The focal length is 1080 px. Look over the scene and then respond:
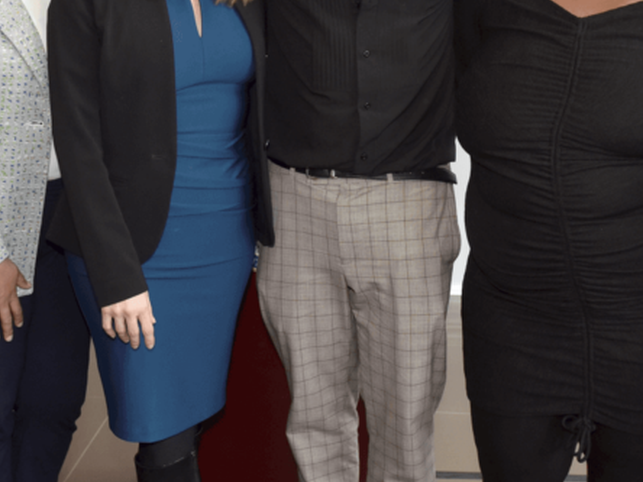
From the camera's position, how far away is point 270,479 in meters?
2.76

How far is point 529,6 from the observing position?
80.1 inches

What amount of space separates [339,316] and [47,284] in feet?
2.05

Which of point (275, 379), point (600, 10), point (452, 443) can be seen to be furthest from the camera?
point (452, 443)

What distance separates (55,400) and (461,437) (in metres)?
1.60

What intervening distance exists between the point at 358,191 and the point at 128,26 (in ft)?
1.82

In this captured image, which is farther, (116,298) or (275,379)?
(275,379)

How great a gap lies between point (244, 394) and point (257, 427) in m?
0.09

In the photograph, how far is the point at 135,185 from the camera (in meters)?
2.03

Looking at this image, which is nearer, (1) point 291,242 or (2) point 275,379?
(1) point 291,242

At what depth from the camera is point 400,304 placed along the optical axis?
2.20 meters

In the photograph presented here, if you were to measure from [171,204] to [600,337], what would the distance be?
2.84ft

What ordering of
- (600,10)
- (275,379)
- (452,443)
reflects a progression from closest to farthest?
(600,10) → (275,379) → (452,443)

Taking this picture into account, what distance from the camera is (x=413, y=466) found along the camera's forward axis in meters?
2.30

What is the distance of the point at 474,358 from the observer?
2255 millimetres

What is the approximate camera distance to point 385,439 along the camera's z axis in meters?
2.32

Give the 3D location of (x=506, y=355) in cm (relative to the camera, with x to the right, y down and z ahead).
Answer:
(37, 23, 220)

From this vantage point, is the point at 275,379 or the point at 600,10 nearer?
the point at 600,10

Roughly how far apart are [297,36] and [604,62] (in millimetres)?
599

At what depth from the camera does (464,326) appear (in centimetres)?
230

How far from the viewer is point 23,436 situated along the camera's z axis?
2453mm

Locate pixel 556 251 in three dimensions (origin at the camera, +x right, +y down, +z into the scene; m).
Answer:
(0.45, 0.02, 2.07)

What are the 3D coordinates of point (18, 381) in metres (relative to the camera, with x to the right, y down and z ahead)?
(-0.65, 0.30, 2.33)
